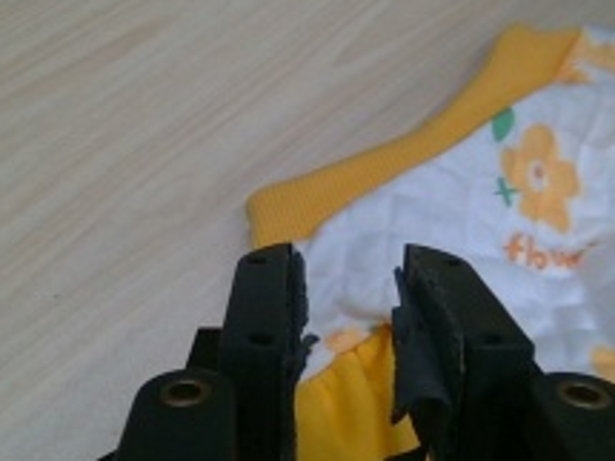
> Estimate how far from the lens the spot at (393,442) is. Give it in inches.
5.4 in
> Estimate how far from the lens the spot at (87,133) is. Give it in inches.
8.1 in
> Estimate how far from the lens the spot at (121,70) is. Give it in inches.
8.5 in
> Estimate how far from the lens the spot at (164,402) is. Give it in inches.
2.7 in
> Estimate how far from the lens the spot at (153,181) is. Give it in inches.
7.7 in
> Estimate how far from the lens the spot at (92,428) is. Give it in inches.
6.4 in
